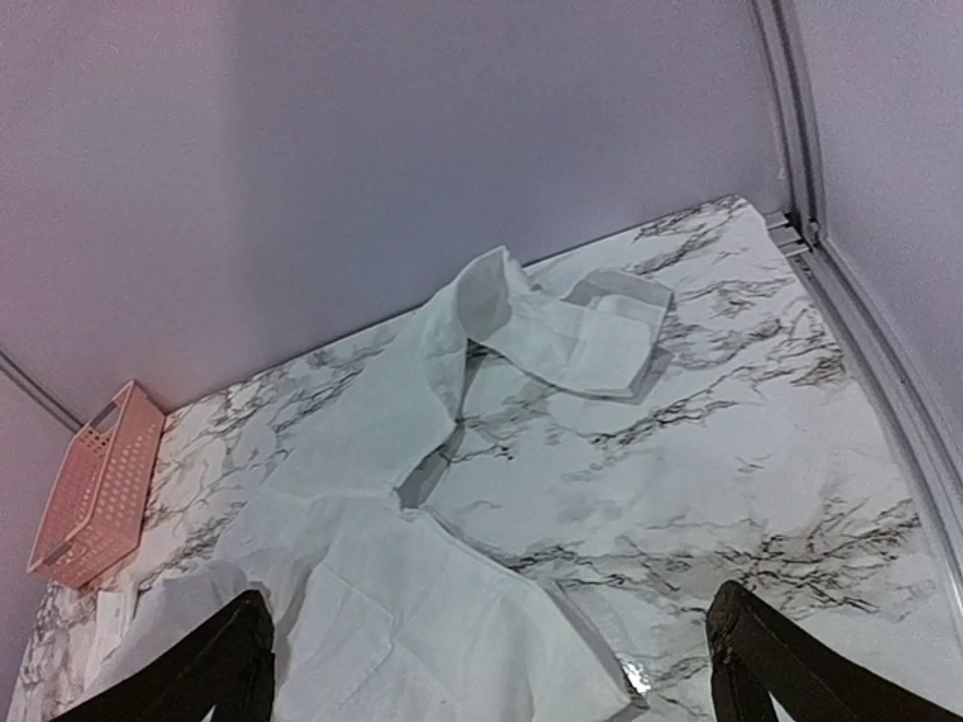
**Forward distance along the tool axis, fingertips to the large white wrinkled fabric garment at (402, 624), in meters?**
0.139

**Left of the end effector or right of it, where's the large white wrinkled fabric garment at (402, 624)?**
left

